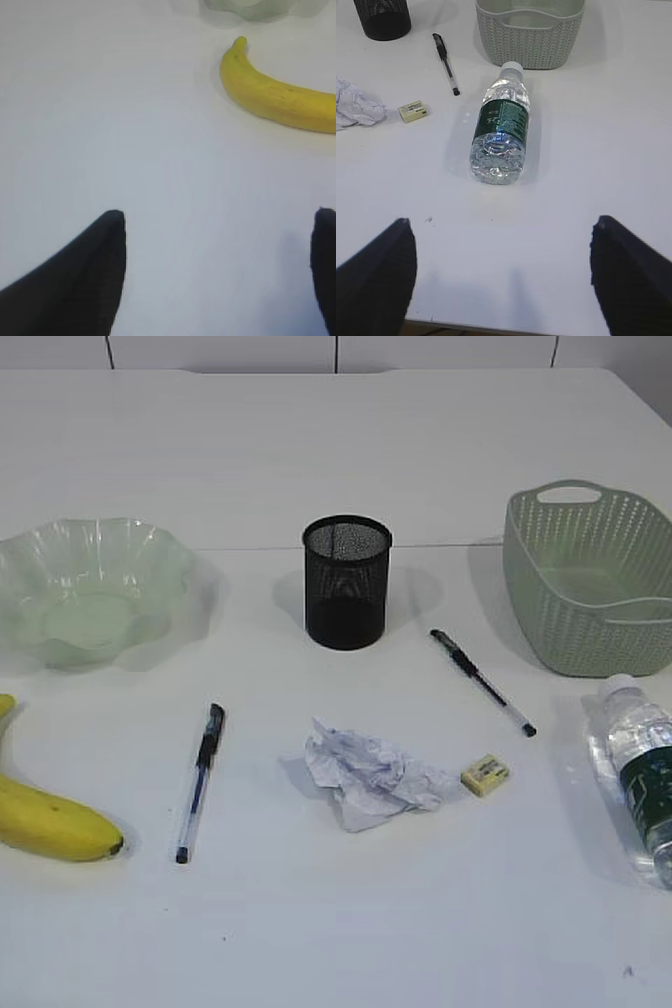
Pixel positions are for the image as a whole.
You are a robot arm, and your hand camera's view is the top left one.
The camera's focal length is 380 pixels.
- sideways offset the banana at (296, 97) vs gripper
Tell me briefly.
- 8.2 cm to the right or so.
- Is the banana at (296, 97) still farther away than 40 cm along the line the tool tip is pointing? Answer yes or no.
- No
